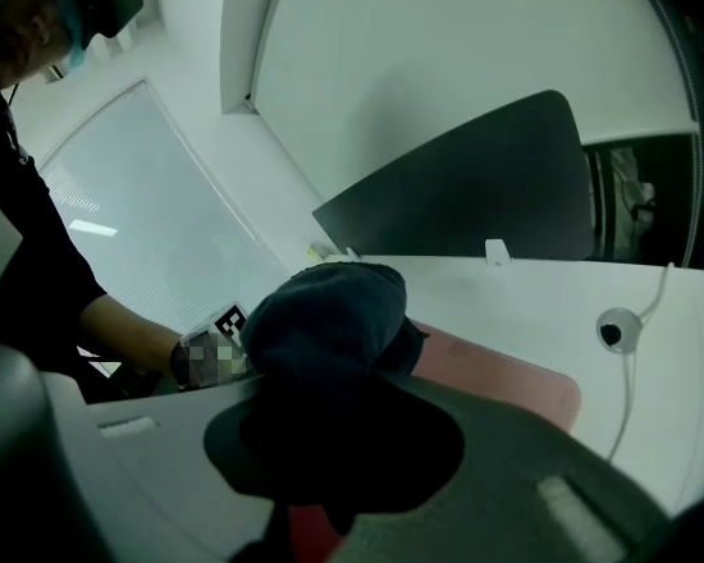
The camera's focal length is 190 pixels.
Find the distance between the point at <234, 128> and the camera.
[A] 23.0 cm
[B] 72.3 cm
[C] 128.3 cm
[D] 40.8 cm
B
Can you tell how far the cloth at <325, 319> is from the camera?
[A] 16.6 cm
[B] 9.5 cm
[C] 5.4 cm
B
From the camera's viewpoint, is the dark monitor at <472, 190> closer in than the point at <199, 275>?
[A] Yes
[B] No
A
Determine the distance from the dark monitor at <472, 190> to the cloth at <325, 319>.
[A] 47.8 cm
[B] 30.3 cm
B
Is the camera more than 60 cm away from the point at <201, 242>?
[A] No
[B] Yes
B
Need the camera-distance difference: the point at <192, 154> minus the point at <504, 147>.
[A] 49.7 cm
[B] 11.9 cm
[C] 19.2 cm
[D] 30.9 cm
A
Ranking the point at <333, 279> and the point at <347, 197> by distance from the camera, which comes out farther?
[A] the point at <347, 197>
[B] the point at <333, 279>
A
